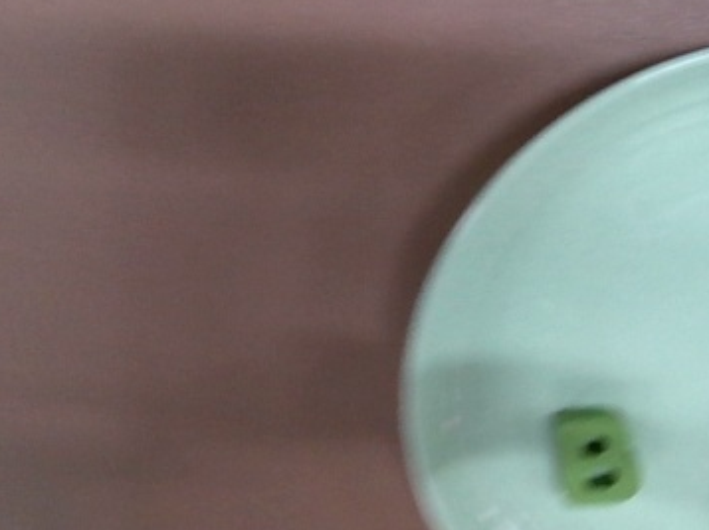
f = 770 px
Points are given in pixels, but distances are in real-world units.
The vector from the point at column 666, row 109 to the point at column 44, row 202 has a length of 182 mm.
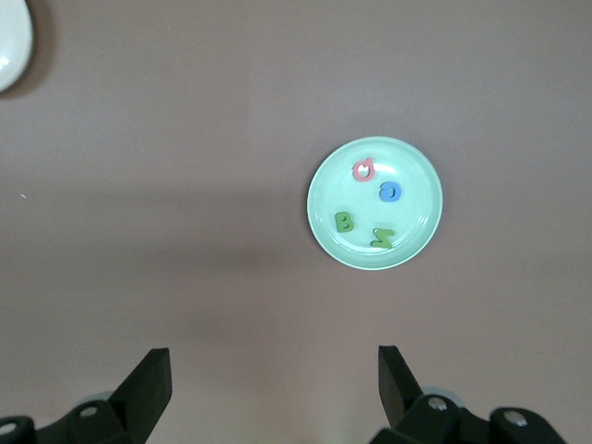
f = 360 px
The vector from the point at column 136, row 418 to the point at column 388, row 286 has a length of 501 mm.
